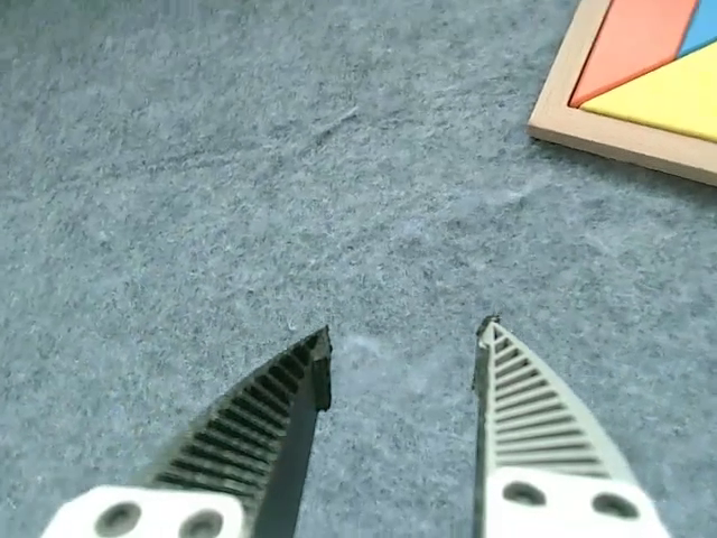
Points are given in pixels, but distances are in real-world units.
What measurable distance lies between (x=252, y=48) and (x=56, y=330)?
6.06 inches

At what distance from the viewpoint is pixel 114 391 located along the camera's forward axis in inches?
8.27

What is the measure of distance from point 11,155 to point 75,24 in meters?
0.08

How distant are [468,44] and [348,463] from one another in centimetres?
16.2

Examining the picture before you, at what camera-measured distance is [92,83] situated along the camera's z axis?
10.21 inches

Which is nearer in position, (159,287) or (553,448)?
(553,448)

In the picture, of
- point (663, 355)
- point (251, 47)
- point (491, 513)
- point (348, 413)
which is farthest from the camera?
point (251, 47)

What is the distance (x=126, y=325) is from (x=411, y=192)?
0.13 metres

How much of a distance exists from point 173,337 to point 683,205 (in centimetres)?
19.1

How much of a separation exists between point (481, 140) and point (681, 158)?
0.209ft

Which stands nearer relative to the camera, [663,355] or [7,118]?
[663,355]

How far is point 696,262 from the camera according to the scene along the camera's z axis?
156 millimetres

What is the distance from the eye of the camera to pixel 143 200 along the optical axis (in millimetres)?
230

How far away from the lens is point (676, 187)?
163 mm

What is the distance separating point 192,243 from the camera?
21.6cm

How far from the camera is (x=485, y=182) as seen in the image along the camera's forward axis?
0.18 m

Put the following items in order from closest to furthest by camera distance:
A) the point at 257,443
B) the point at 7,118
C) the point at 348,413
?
the point at 257,443
the point at 348,413
the point at 7,118

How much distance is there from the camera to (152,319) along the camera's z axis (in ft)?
0.70

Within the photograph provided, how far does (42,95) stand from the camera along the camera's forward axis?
0.27 meters

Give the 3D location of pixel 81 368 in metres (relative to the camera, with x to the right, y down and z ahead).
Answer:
(-0.119, 0.042, 0.218)

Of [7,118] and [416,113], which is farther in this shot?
[7,118]

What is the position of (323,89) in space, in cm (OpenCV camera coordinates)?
(-1.5, -7.6, 21.3)

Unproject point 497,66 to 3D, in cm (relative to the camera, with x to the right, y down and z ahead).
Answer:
(5.3, -7.7, 19.2)
